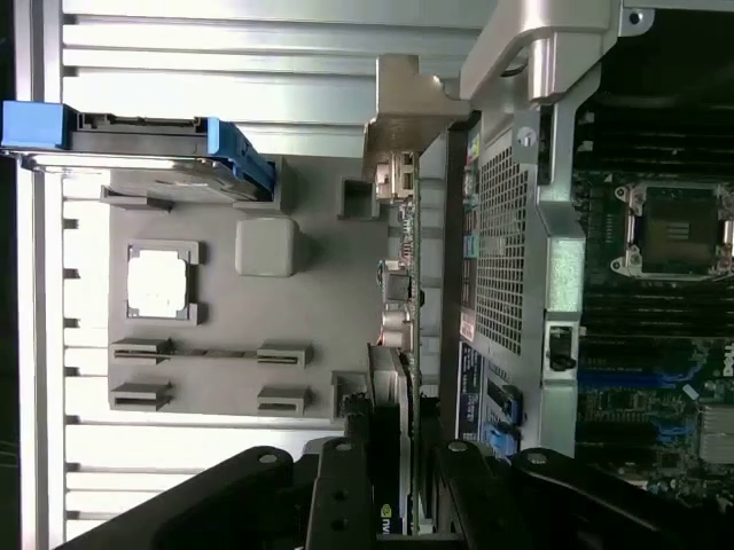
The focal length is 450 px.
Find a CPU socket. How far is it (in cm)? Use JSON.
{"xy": [679, 235], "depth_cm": 34.5}
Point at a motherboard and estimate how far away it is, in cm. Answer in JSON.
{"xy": [654, 182], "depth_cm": 34.3}
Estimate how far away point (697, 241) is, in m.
0.34
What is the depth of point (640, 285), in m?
0.35
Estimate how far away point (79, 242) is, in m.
0.36
